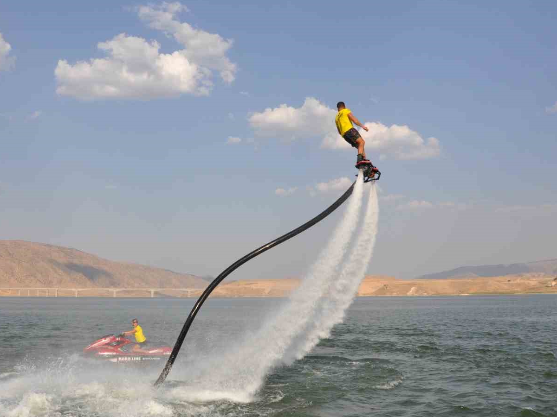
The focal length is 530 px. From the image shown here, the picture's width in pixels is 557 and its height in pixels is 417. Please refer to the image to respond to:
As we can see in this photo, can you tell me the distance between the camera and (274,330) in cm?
2064

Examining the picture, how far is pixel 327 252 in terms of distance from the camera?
19300 mm

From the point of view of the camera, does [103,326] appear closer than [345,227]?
No

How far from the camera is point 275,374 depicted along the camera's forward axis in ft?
86.6

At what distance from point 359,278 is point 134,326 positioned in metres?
18.6

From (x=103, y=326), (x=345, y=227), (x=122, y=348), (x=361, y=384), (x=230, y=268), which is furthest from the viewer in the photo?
(x=103, y=326)

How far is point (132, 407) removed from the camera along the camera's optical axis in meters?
18.1

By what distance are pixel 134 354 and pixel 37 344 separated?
14.6 m

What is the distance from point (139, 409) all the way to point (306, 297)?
7.16m

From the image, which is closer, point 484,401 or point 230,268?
point 230,268

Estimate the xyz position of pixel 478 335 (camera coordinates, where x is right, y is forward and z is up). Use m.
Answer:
(17.17, 46.37, -11.02)

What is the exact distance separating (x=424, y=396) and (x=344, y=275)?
6168 mm

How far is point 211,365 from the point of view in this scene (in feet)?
82.1

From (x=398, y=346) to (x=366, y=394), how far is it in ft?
57.5

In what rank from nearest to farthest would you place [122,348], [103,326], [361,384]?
[361,384], [122,348], [103,326]

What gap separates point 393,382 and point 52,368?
17.5 m

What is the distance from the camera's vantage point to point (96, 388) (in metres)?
21.3

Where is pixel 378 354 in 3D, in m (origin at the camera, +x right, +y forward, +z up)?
(6.49, 34.49, -9.53)

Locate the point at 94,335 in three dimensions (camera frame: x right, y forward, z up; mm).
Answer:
(-18525, 51799, -12860)

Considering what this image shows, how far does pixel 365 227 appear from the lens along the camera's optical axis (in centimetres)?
2014

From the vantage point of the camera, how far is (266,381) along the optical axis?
2432 cm

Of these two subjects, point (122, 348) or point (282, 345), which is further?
point (122, 348)

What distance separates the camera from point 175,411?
708 inches
